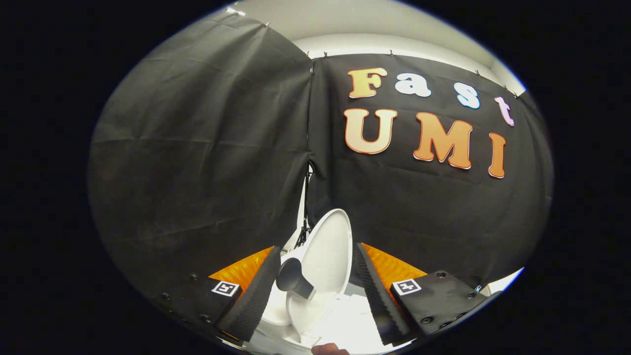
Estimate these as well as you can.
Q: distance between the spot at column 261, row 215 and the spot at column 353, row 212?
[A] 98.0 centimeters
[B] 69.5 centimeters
B
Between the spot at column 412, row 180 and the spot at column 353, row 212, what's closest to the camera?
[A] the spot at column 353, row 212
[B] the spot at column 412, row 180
B
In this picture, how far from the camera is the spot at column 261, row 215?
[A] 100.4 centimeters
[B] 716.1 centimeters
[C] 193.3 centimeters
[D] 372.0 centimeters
A
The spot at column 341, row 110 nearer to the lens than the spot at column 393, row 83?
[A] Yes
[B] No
B
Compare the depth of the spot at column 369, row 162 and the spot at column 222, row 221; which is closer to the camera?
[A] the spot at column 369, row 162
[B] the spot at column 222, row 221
B
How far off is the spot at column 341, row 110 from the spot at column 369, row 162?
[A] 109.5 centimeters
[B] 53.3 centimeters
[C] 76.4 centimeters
B
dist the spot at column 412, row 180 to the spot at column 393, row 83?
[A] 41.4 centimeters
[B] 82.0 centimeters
B
